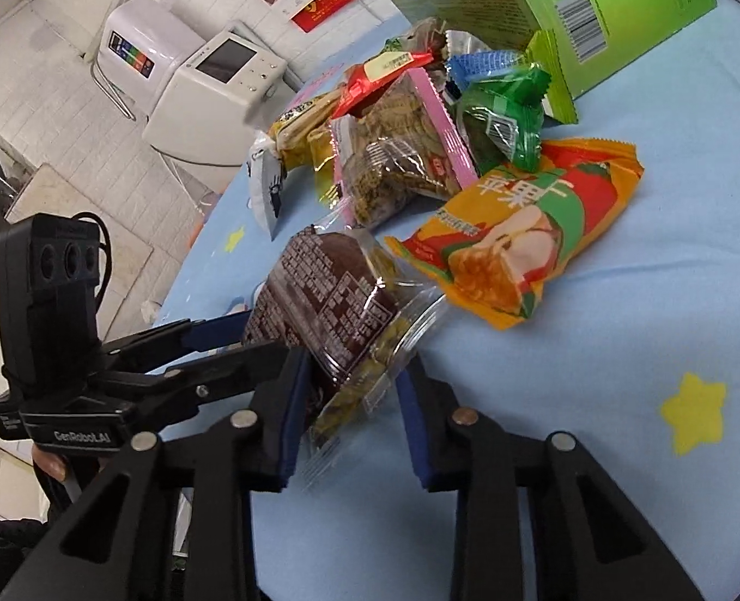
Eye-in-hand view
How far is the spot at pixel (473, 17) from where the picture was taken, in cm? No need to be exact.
Approximately 15cm.
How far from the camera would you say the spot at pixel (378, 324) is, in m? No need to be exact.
I'd estimate 0.11m.
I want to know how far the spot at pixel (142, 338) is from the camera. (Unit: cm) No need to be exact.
It's about 17cm away.
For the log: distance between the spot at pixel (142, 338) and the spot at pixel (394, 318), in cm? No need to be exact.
It's about 16cm.
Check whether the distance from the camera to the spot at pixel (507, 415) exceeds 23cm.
no
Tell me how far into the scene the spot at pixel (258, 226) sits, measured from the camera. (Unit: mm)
323mm or so.
